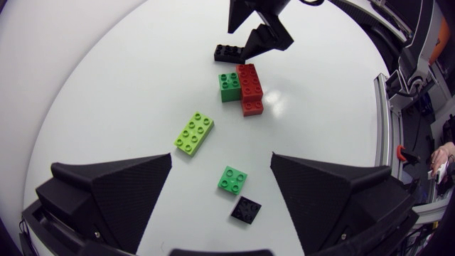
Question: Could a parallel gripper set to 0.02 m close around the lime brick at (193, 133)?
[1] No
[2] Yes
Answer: 1

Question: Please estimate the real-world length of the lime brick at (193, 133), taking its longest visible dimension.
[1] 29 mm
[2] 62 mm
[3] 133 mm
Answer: 2

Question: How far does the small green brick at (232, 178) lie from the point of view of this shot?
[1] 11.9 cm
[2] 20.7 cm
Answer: 2

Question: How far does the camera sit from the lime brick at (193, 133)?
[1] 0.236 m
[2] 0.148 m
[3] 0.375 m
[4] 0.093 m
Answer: 1

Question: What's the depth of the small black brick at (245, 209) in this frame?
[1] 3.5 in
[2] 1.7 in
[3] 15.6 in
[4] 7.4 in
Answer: 4

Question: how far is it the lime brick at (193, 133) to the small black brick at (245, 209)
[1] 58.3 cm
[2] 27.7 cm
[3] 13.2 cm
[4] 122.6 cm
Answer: 3

